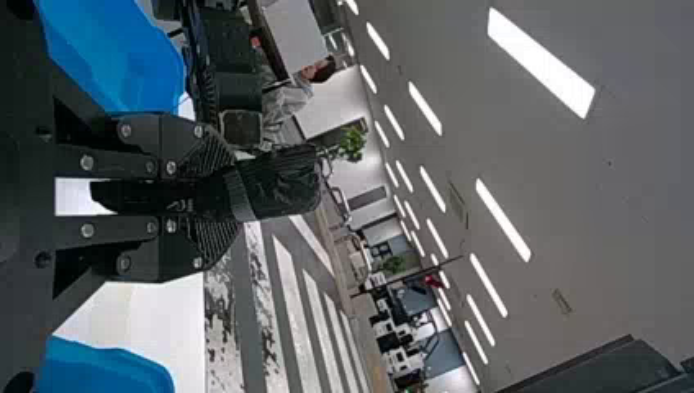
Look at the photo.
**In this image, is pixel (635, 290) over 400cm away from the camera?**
no

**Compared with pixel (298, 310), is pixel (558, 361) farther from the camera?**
yes

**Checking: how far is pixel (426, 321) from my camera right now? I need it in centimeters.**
972

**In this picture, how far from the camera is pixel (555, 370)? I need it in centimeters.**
141

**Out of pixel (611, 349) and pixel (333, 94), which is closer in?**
pixel (611, 349)

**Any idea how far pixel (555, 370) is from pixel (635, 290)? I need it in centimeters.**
182

